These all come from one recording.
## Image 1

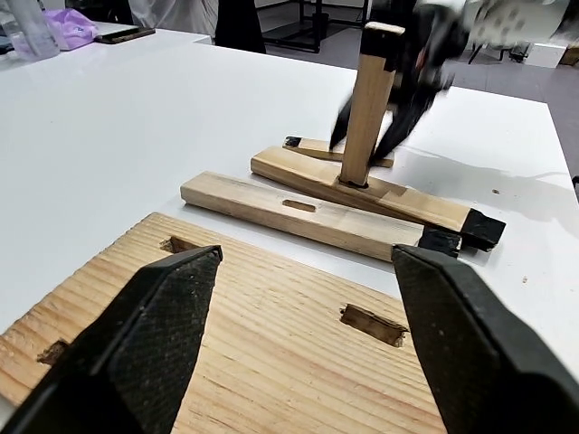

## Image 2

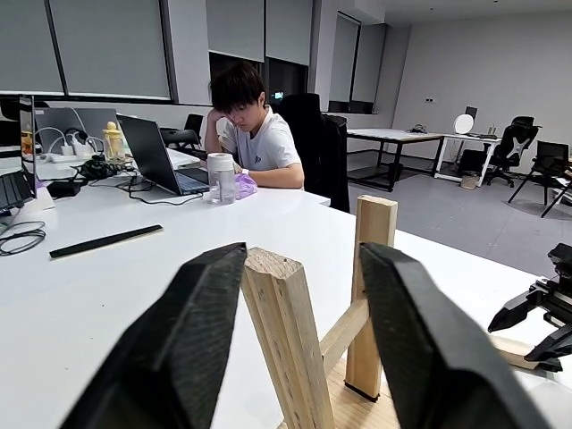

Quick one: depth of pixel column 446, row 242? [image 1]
Pixel column 446, row 242 is at a depth of 21.5 cm.

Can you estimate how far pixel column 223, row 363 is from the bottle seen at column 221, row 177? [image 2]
The distance separating the bottle seen at column 221, row 177 and pixel column 223, row 363 is roughly 80.4 cm.

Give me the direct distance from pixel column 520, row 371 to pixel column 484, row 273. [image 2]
The distance of pixel column 520, row 371 from pixel column 484, row 273 is about 25.8 cm.

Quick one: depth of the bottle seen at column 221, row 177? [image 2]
The distance between the lens and the bottle seen at column 221, row 177 is 82.8 cm.

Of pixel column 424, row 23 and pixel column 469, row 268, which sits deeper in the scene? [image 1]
Between pixel column 469, row 268 and pixel column 424, row 23, the one that lies farther from the camera is pixel column 424, row 23.

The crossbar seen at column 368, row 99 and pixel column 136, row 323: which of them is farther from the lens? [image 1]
Between the crossbar seen at column 368, row 99 and pixel column 136, row 323, the greater distance from the camera belongs to the crossbar seen at column 368, row 99.

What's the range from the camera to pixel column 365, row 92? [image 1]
Pixel column 365, row 92 sits 21.6 cm from the camera.

